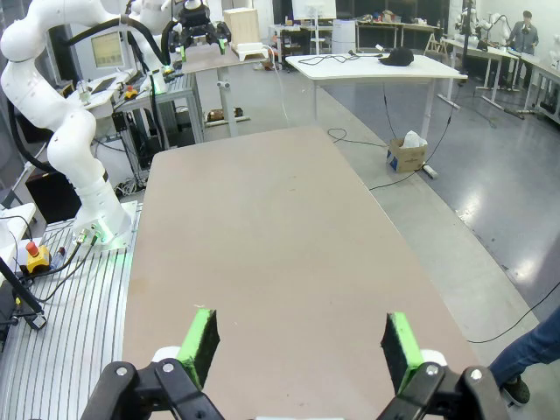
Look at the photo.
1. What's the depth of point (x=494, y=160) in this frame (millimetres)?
2498
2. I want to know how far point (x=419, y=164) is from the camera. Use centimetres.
230.0
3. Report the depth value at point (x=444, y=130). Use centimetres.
296.6
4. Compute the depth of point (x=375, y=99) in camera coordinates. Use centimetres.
364.2
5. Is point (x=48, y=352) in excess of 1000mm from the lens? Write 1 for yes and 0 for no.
0
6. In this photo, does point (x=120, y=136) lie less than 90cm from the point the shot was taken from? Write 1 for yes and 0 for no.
0
